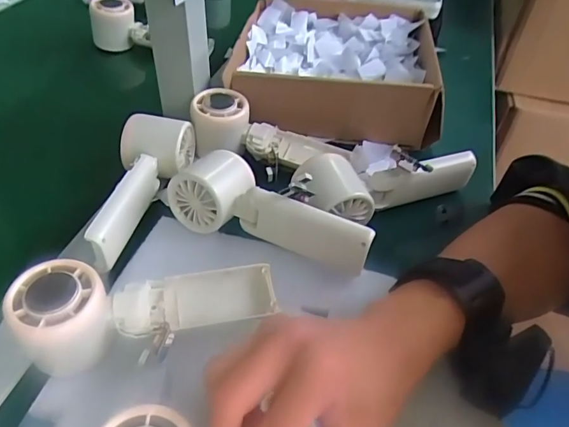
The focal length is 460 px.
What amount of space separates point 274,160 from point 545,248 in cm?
22.5

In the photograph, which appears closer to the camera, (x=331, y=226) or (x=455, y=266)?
(x=455, y=266)

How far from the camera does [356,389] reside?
21.8 centimetres

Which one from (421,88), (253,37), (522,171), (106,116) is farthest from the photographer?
(106,116)

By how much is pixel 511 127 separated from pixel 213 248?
1.932 ft

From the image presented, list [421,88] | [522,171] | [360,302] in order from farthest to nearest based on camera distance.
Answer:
[421,88], [522,171], [360,302]

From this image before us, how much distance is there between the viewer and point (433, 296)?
0.29 m

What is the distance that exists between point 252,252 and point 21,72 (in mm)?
525

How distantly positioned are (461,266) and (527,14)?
548 mm

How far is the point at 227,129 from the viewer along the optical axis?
1.441ft

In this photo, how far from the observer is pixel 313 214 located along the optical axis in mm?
349

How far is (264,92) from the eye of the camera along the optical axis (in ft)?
1.45

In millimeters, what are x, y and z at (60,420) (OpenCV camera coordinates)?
(-134, 125, 273)

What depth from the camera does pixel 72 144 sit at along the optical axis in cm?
53.9

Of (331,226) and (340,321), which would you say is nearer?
(340,321)

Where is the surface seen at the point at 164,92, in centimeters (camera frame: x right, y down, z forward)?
(-12.0, -12.0, 45.6)

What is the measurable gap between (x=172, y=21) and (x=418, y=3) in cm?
47.7

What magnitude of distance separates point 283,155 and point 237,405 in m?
0.30

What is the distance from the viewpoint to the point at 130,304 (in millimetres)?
299

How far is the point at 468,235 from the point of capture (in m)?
0.35

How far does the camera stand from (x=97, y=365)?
295 millimetres

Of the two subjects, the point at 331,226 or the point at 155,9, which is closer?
the point at 331,226

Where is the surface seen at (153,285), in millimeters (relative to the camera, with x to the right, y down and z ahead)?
(-91, 50, 318)
